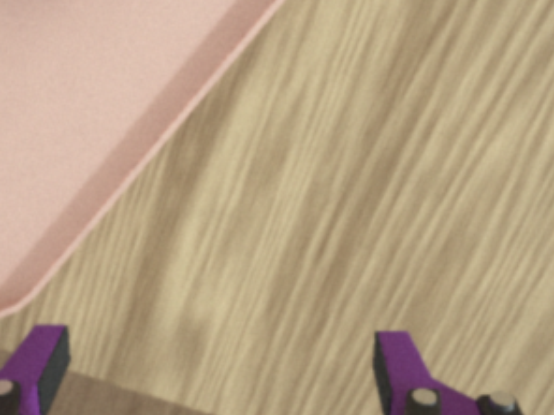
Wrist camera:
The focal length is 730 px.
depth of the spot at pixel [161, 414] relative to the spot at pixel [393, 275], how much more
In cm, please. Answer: 104.8
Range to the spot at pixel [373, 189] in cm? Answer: 31.5
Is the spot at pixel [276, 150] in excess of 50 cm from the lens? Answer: no
